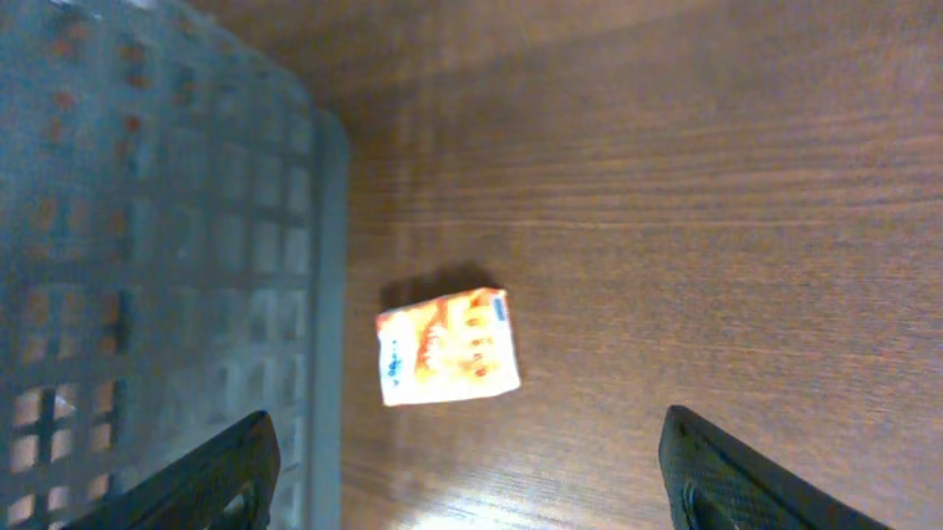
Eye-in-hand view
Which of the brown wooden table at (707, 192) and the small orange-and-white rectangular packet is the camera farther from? small orange-and-white rectangular packet
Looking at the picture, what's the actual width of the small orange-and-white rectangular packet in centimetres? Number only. 5.4
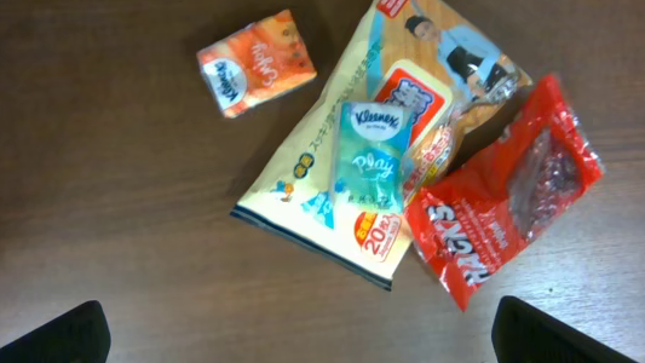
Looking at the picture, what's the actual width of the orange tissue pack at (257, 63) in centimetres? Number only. 7.5
